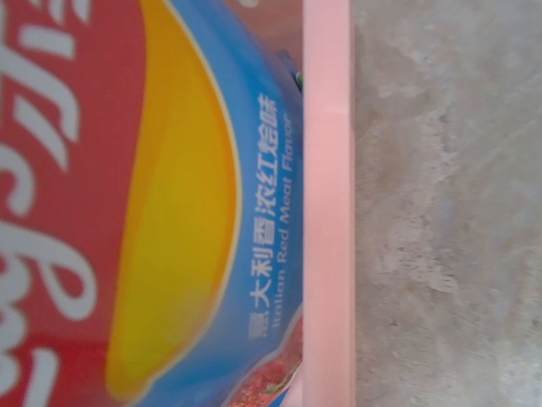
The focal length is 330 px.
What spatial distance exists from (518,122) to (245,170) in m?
0.12

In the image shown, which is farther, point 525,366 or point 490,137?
point 490,137

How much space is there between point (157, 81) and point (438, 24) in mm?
140

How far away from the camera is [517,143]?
128mm

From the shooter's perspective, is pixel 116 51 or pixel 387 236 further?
pixel 387 236

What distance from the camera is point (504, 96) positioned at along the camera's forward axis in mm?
133

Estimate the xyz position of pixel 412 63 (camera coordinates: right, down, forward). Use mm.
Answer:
(66, -59, 153)

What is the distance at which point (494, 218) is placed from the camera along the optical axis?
127 millimetres

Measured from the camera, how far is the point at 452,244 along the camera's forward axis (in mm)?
132

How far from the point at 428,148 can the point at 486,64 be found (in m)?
0.04

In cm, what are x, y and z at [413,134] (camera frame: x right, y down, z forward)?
(6.6, -2.9, 14.8)

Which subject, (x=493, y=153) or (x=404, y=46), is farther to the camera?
(x=404, y=46)

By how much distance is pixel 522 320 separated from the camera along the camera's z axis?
115 millimetres

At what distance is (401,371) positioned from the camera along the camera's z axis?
0.13 meters

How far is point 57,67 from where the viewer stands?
5.7 centimetres

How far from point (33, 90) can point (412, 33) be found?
0.15 metres

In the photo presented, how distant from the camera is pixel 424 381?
0.13 m

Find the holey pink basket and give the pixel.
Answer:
(326, 144)
